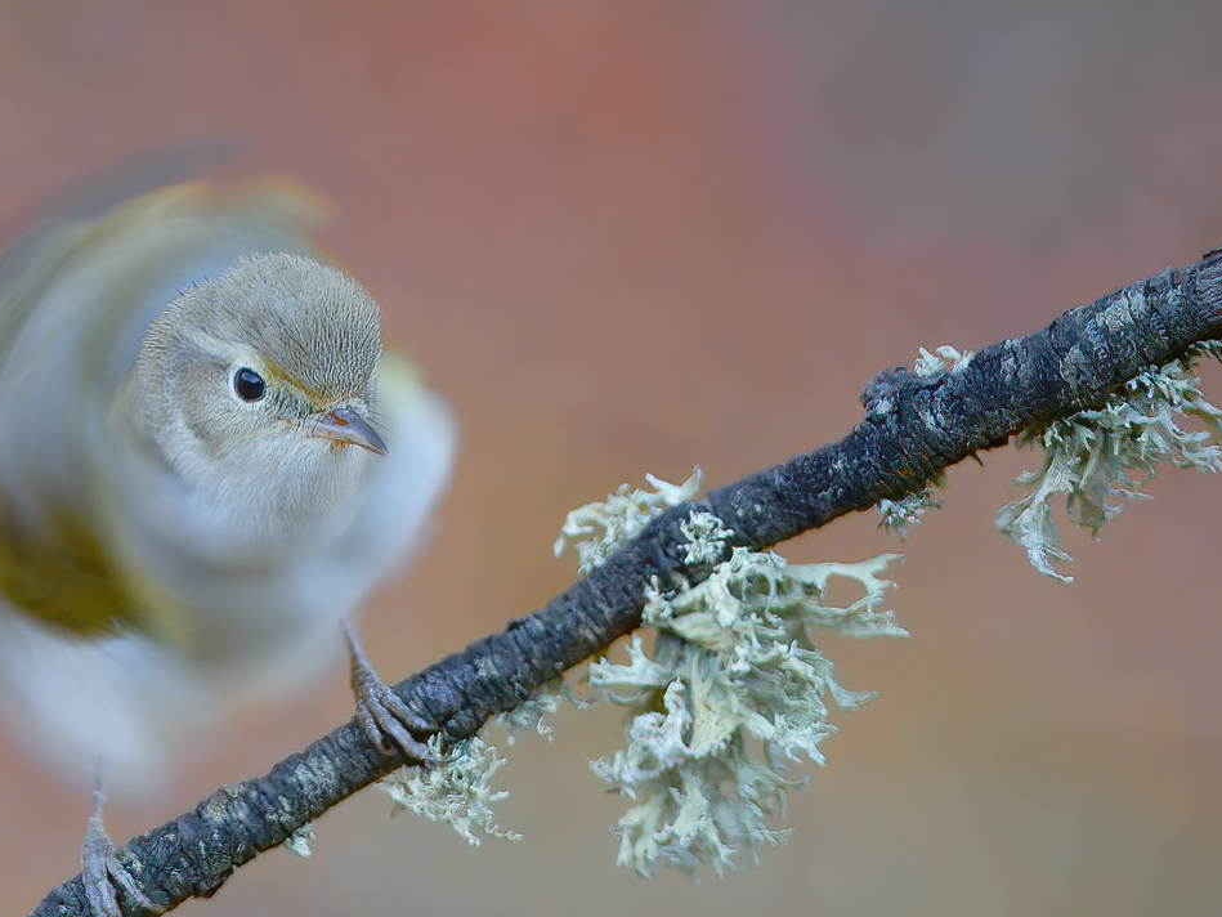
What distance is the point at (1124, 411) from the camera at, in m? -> 0.096 m from the camera.
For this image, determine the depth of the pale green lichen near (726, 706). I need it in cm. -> The camera is 10.3 cm from the pale green lichen near (726, 706).
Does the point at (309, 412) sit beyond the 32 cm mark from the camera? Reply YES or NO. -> NO.
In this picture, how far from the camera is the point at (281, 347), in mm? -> Roughly 134 mm from the viewpoint.
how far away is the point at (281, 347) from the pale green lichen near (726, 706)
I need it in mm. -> About 46 mm.
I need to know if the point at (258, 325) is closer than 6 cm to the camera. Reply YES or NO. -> NO.
